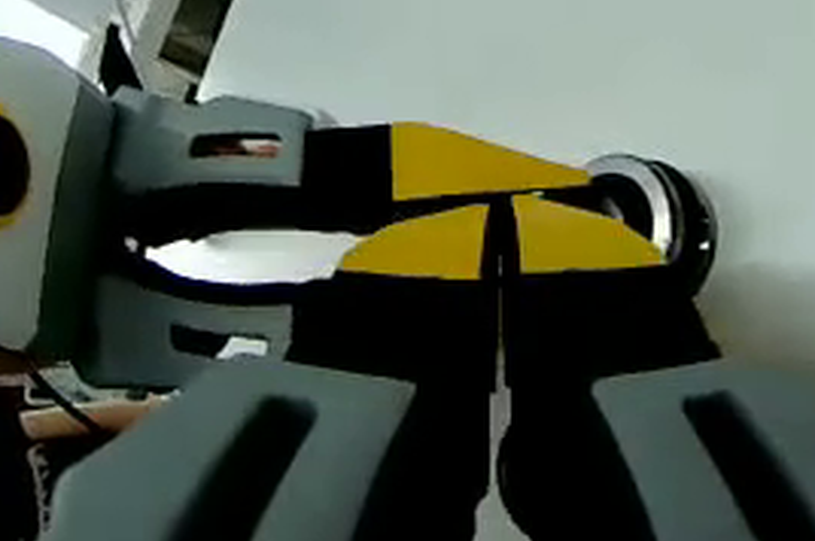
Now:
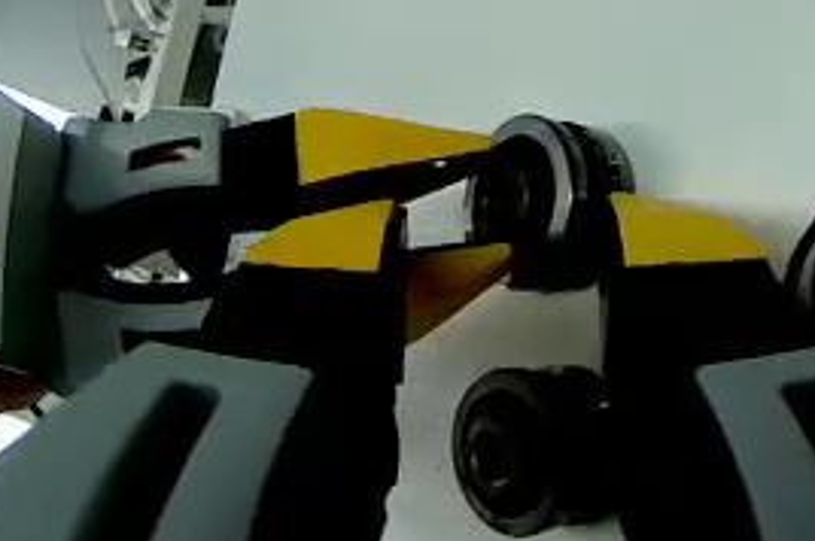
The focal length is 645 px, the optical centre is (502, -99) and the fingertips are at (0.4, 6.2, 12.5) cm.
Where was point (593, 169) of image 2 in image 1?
[690, 217]
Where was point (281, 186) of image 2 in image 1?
[368, 197]
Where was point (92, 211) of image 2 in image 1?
[143, 192]
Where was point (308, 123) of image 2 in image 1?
[405, 137]
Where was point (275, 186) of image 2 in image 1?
[360, 195]
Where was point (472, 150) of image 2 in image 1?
[571, 184]
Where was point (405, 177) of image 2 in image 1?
[500, 200]
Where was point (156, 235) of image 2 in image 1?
[208, 220]
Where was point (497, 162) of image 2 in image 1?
[591, 197]
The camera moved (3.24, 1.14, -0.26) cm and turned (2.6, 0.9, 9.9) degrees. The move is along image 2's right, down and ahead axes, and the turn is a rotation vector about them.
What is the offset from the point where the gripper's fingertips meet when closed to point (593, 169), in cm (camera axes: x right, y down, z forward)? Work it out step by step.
In image 1: (690, 217)
Lens distortion: too large to triangulate
Depth ≈ 12.7 cm
Right of the camera ≈ 1.9 cm
Down from the camera ≈ 5.6 cm
From the fingertips = (right, down, depth) - fingertips = (1.9, 5.6, 12.7) - (0.4, 6.2, 12.5) = (1.5, -0.6, 0.2) cm
Between the fingers? yes
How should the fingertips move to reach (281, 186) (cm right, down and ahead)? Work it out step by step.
In image 1: (368, 197)
Lens distortion: too large to triangulate
Depth ≈ 13.6 cm
Right of the camera ≈ -5.3 cm
Down from the camera ≈ 6.8 cm
From the fingertips = (right, down, depth) - fingertips = (-5.3, 6.8, 13.6) - (0.4, 6.2, 12.5) = (-5.7, 0.6, 1.1) cm
Between the fingers? no
